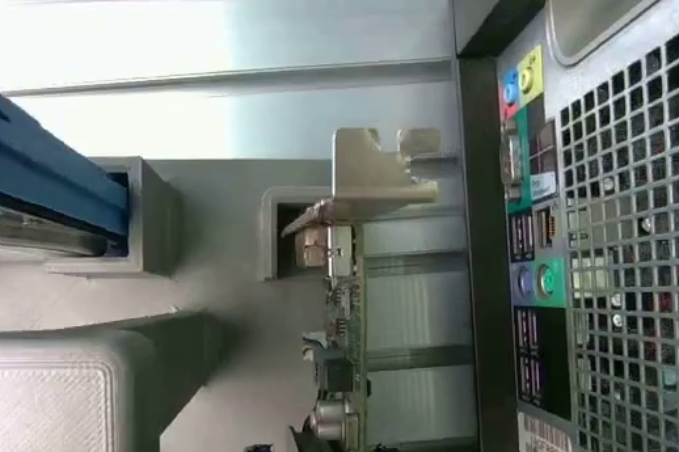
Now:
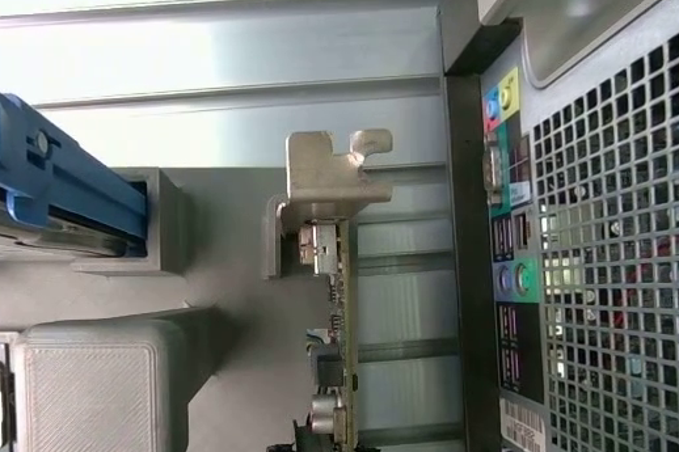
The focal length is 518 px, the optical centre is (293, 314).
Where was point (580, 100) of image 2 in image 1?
[618, 76]
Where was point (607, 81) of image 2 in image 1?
[655, 52]
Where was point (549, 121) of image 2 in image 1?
[580, 102]
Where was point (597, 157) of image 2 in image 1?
[640, 141]
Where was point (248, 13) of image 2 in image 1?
out of view
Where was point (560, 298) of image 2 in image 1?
[591, 302]
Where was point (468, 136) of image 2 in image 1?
[483, 125]
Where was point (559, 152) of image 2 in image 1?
[591, 137]
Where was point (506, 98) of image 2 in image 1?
[527, 81]
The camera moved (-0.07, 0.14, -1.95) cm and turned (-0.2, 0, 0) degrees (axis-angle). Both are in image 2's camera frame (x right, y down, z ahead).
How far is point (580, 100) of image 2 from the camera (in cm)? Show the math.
In image 1: (618, 76)
Lens distortion: small
With the camera's turn undone = (618, 76) rotated by (0.2, 0, 0) degrees = (619, 74)
Shift in x = 619 − 580 = 39 px
Pixels from centre = 619 − 293 = 326 px
Depth = (focal length × move right − pixels from centre × move ahead) ÷ shift = (518 × (-0.07) − 326 × (-1.95)) ÷ 39 = (-36.26 − (-635.7)) ÷ 39 = 599.44 ÷ 39 = 15.4 cm
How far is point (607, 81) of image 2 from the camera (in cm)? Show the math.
In image 1: (655, 52)
Lens distortion: small
With the camera's turn undone = (655, 52) rotated by (0.2, 0, 0) degrees = (656, 50)
Shift in x = 656 − 607 = 49 px
Pixels from centre = 656 − 293 = 363 px
Depth = (focal length × move right − pixels from centre × move ahead) ÷ shift = (518 × (-0.07) − 363 × (-1.95)) ÷ 49 = (-36.26 − (-707.85)) ÷ 49 = 671.59 ÷ 49 = 13.7 cm
